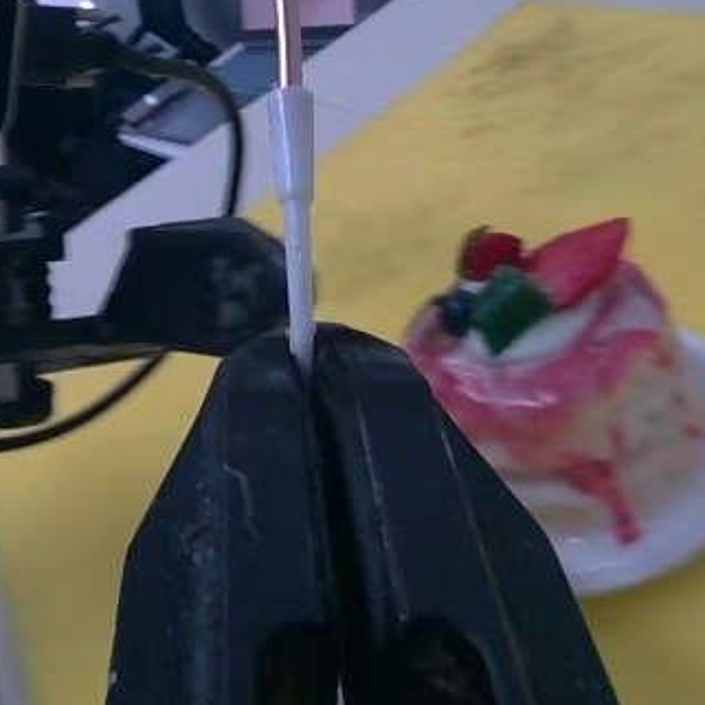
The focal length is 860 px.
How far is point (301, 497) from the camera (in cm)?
6.6
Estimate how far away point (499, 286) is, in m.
0.254
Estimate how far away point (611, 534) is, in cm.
25.0
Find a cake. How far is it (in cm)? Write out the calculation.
Location: (561, 348)
Opposite edges: (491, 229), (636, 544)
Size in the image = sqrt((636 - 491)^2 + (544 - 229)^2) = 347 px
True size: about 10.3 cm
Depth = focal length * true size / size in the image = 860 * 10.3 / 347 = 25.5 cm
